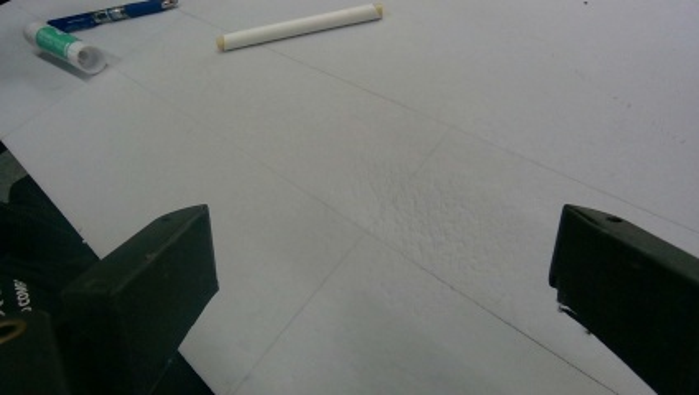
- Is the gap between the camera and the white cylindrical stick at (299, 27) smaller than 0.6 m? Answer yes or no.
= Yes.
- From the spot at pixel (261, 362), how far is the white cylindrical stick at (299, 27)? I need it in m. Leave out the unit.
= 0.267
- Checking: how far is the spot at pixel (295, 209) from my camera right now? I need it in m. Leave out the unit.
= 0.218
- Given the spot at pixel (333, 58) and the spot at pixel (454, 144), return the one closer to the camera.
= spot at pixel (454, 144)
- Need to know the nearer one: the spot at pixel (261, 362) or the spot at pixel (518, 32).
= spot at pixel (261, 362)
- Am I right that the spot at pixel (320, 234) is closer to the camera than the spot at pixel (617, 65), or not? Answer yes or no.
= Yes.
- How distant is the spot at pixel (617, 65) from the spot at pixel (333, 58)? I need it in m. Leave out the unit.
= 0.203
